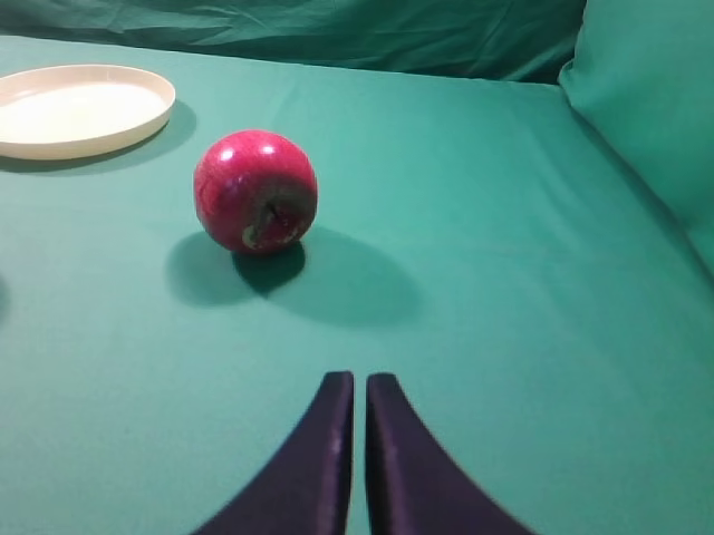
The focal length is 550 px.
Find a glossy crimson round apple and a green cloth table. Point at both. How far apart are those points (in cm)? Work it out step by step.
Glossy crimson round apple: at (257, 192), depth ≈ 32.7 cm
Green cloth table: at (534, 336), depth ≈ 33.1 cm
Offset in the image plane ≈ 18.7 cm
Depth offset = 33.1 − 32.7 = 0.4 cm
Distance = √(offset in the image plane² + depth offset²) = √(18.7² + 0.4²) = 18.7 cm
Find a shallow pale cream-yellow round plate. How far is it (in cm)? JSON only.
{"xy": [80, 110], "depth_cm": 53.3}
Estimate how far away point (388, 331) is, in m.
0.327
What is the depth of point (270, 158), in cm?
33.0
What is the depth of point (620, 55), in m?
0.523
